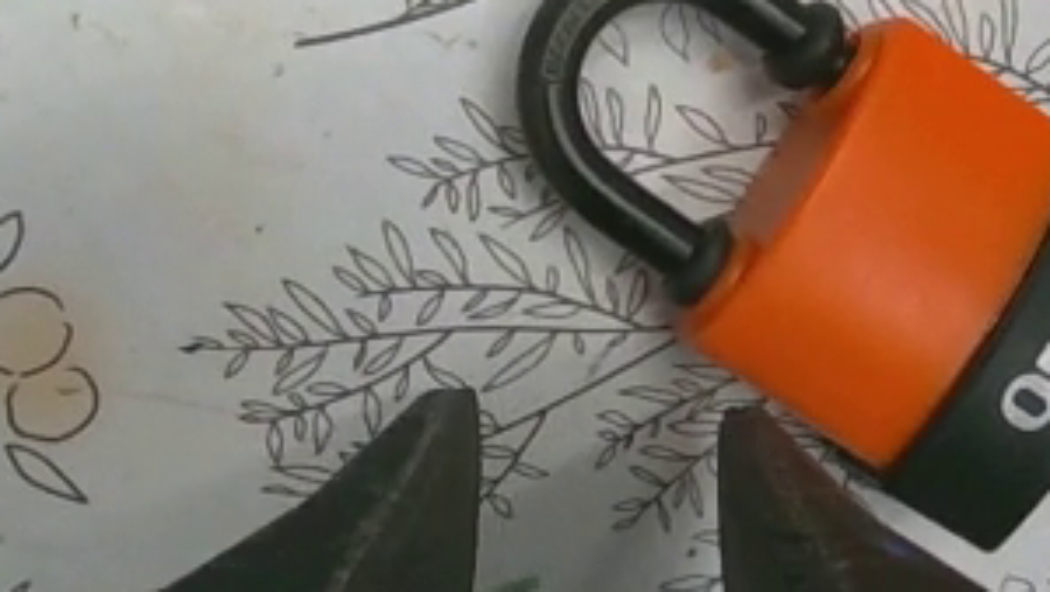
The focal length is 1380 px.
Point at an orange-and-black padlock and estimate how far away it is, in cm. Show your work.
Position in the image: (939, 271)
Endpoints: (727, 367), (927, 34)
Span in pixels = √((927 − 727)² + (367 − 34)²) = 388 px
True span ≈ 4.1 cm
Depth = focal length × true span / span in pixels = 1380 × 4.1 / 388 = 14.6 cm
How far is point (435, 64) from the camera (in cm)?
14.6
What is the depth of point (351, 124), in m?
0.145
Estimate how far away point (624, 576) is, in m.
0.160
